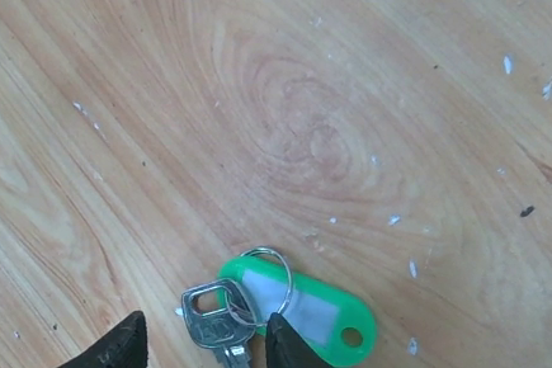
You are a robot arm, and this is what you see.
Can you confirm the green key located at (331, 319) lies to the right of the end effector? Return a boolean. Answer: true
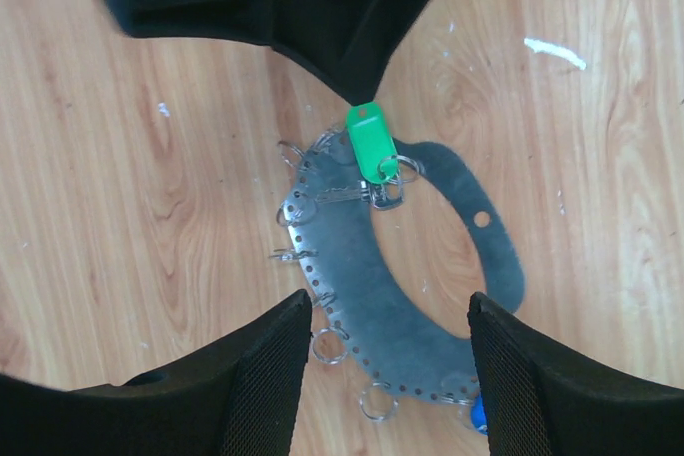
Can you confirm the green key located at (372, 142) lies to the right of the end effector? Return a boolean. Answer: false
